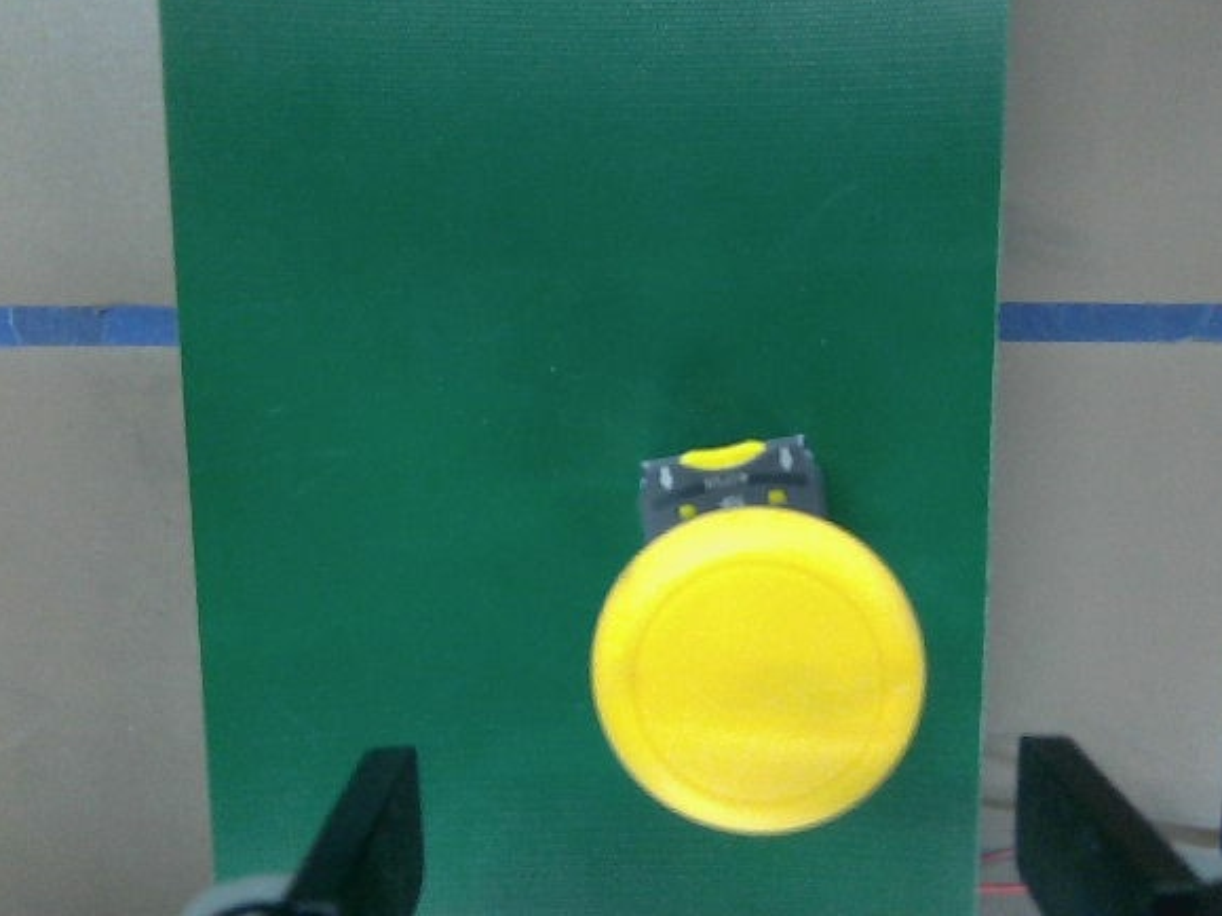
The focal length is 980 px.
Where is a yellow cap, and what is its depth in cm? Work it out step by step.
Position in the image: (758, 661)
Endpoints: (592, 670), (923, 670)
Apparent size = 923 - 592 = 331 px
Real size ≈ 4.8 cm
Distance from the camera = focal length * real size / apparent size = 980 * 4.8 / 331 = 14.2 cm
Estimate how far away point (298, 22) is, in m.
0.170
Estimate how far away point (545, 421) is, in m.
0.180
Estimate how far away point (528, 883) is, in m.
0.191
